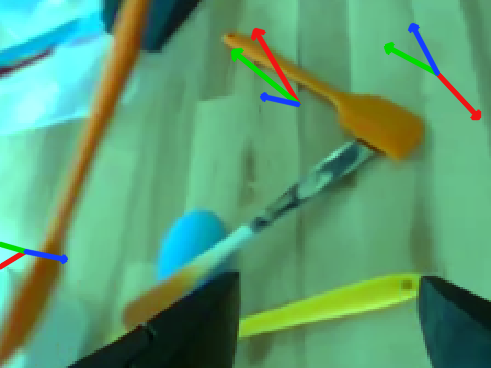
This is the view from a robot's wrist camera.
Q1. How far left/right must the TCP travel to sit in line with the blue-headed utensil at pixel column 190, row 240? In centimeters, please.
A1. 8.0 cm to the left, approximately.

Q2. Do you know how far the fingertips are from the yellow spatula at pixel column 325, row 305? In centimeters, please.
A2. I'd put it at 15.0 cm.

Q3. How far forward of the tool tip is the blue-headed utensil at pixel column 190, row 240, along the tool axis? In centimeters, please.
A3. That'd be 18.0 cm.

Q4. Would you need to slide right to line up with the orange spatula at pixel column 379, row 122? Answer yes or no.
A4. Yes

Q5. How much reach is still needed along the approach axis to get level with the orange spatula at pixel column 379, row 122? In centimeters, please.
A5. About 20.8 cm, forward only.

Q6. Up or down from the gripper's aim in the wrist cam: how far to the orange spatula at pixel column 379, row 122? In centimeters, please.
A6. Jog 2.2 cm up.

